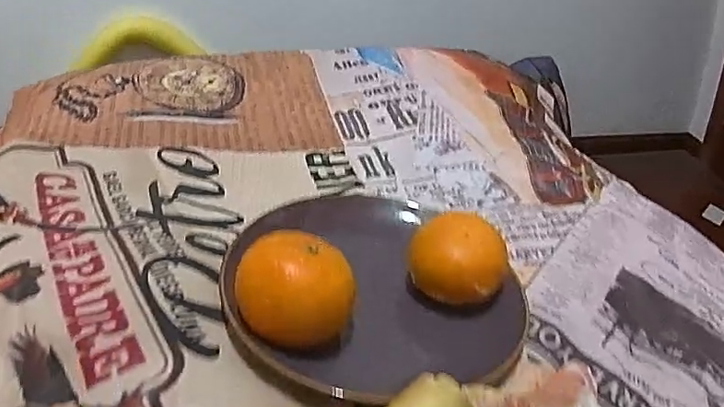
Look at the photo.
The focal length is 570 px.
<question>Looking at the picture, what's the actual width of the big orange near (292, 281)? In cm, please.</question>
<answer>6.5 cm.</answer>
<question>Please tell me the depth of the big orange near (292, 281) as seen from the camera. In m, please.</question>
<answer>0.295 m.</answer>
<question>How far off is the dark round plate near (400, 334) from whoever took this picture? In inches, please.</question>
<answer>13.3 in.</answer>
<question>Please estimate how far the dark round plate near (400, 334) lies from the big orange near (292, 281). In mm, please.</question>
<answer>84 mm.</answer>
